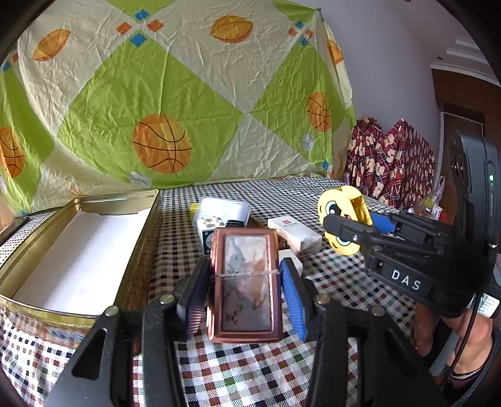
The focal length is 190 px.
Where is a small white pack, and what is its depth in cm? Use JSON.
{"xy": [294, 235], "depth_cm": 23.8}
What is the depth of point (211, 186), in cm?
53.3
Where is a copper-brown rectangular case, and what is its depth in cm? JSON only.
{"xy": [246, 285], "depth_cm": 10.4}
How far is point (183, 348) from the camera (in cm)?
11.3
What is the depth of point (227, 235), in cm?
11.9
